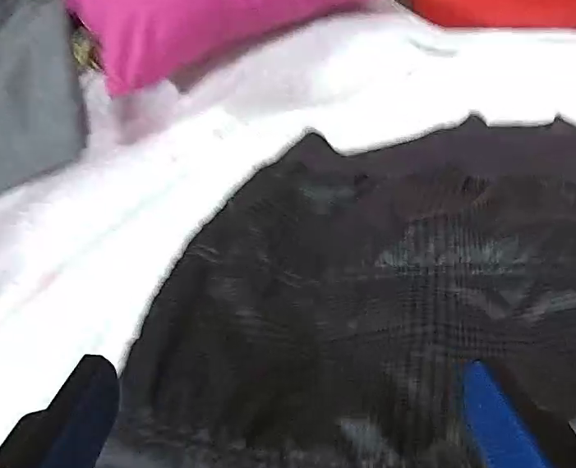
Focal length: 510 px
What is the distance between the camera and the point at (x=222, y=189)? Roughly 45.2 cm.
The point at (x=361, y=204) is how far from the camera? Approximately 31.5 cm.
Camera-wise, the point at (x=296, y=437) or the point at (x=181, y=4), which is closer? Looks like the point at (x=296, y=437).
How much further from the lens than the point at (x=319, y=289) is the point at (x=224, y=180)? About 19.6 cm further away.
How far off is the point at (x=124, y=236) from whoever took this picture? It's about 41.9 cm away.
I want to know how far the point at (x=319, y=289) is from the point at (x=124, y=236). roughly 21.9 cm
